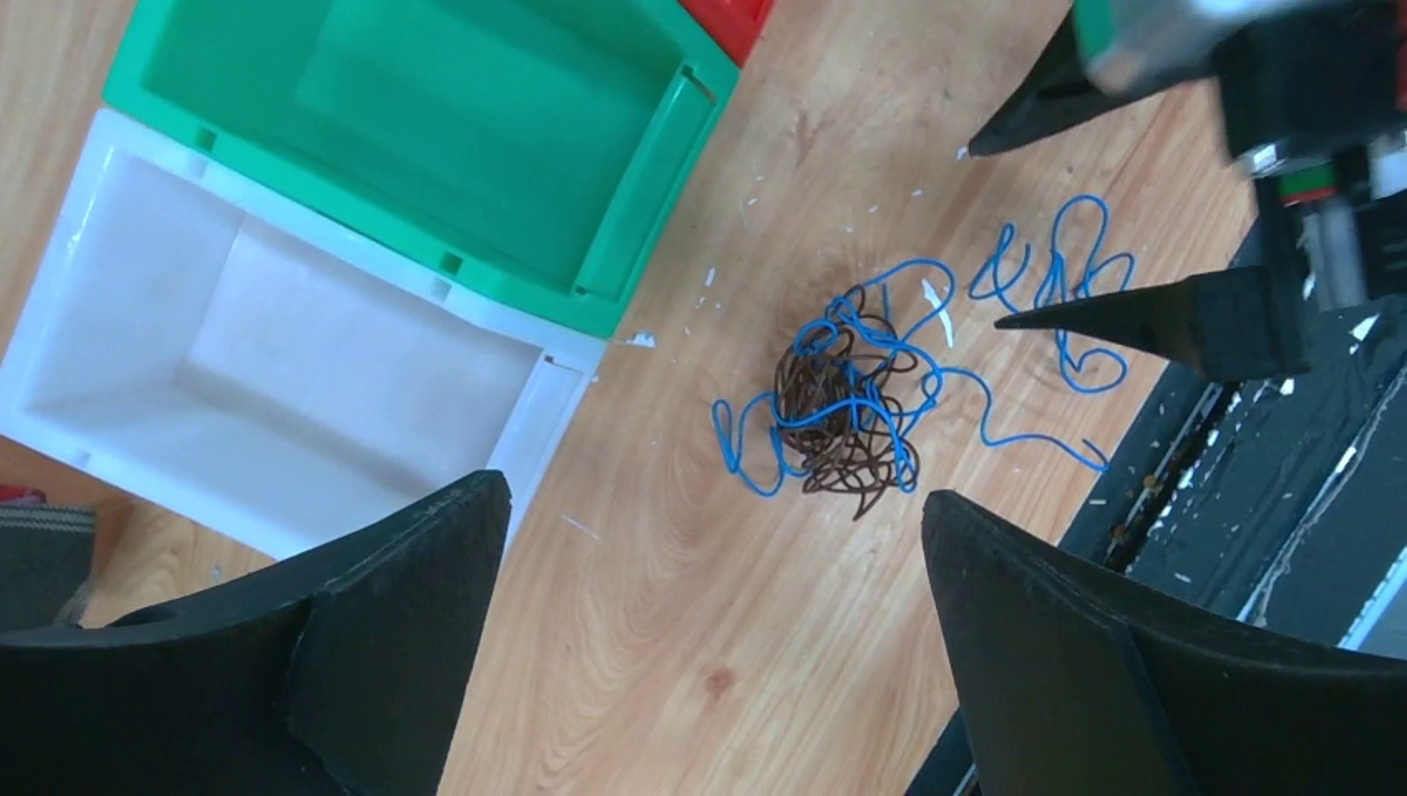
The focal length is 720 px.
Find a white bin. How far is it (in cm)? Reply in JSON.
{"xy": [256, 368], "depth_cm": 32.3}
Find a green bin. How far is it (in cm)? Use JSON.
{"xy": [485, 128], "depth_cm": 31.0}
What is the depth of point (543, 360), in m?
0.284
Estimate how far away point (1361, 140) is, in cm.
13.6
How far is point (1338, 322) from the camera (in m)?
0.338
